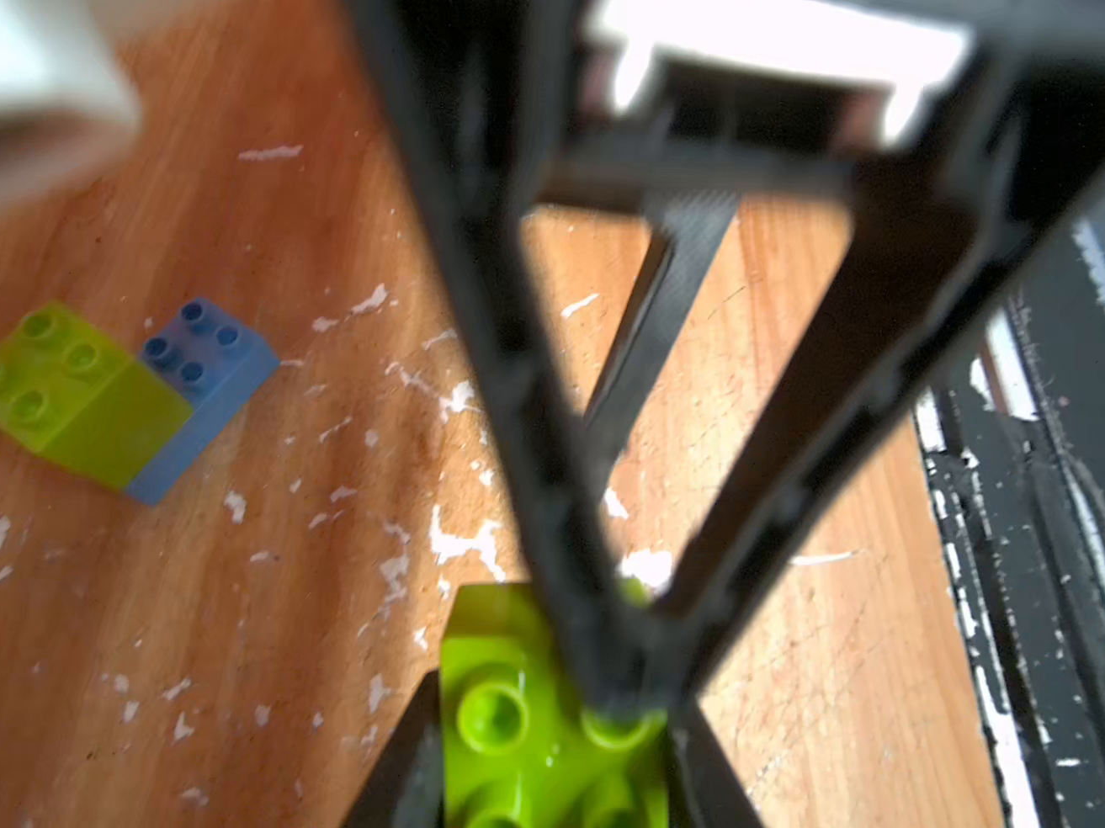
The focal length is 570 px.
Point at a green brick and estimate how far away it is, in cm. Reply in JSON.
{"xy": [555, 777], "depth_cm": 8.2}
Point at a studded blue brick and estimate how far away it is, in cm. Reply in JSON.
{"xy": [206, 352], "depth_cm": 20.1}
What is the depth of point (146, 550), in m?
0.191
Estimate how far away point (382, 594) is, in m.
0.194
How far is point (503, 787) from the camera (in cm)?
8.1
